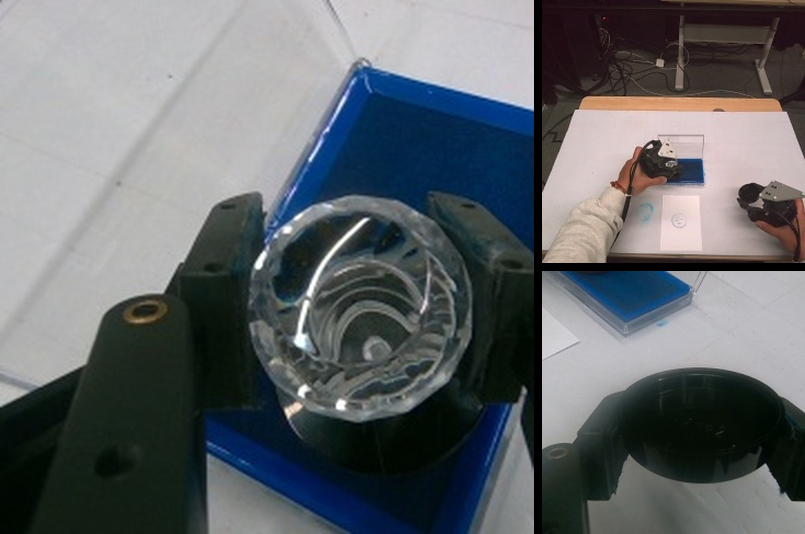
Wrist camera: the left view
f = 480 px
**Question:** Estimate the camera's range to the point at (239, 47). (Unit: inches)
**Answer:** 8.1 inches or so.

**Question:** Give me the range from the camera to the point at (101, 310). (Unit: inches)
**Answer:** It's 6.8 inches away.

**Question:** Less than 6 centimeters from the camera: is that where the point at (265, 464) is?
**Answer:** No.

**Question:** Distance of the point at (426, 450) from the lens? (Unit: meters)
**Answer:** Maybe 0.093 meters.

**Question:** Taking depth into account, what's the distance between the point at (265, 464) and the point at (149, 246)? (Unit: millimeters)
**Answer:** They're about 89 millimeters apart.

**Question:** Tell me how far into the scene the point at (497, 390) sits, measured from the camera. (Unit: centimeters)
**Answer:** The depth is 8.3 centimeters.

